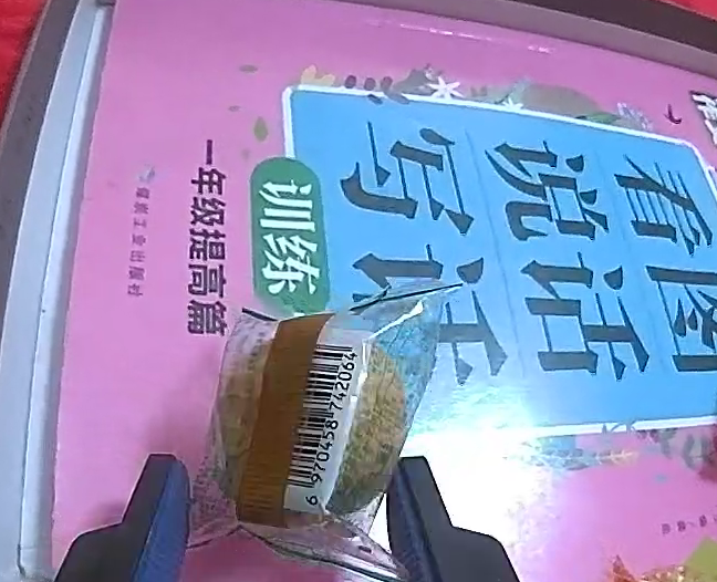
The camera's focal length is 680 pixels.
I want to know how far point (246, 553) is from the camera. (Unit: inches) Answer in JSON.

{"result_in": 5.4}

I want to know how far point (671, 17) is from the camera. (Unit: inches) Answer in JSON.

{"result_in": 10.0}

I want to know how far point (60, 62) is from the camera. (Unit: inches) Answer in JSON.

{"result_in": 6.9}

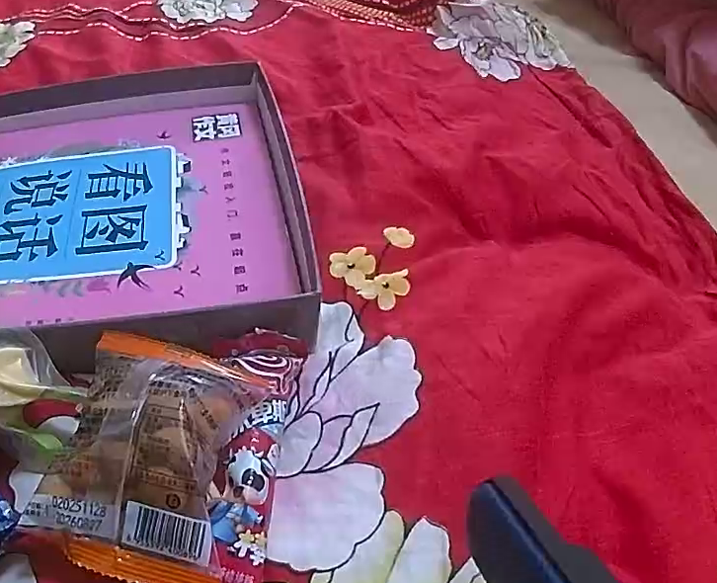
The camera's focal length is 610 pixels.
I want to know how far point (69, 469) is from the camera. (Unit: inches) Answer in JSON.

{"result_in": 6.7}

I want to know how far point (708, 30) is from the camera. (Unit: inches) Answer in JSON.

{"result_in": 19.2}

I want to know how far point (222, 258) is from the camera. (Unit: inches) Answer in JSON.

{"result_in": 11.5}

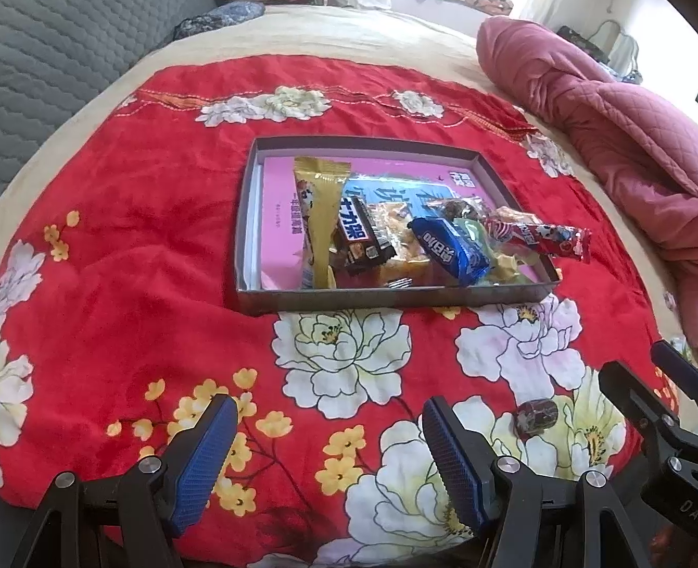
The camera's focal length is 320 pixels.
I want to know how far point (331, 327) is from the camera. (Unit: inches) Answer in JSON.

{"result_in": 9.5}

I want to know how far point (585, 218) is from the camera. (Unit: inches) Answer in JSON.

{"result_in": 16.4}

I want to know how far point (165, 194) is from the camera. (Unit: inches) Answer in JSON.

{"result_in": 11.7}

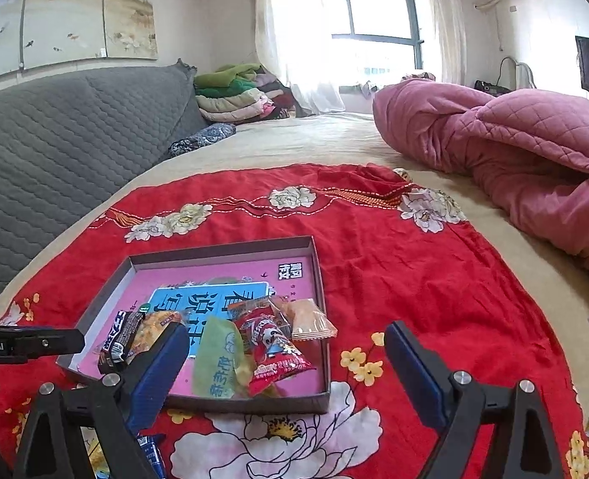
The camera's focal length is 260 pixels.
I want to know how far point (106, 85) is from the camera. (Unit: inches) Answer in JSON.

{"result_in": 31.0}

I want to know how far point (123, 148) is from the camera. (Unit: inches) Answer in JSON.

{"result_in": 35.5}

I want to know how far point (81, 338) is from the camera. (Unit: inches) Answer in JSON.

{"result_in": 5.2}

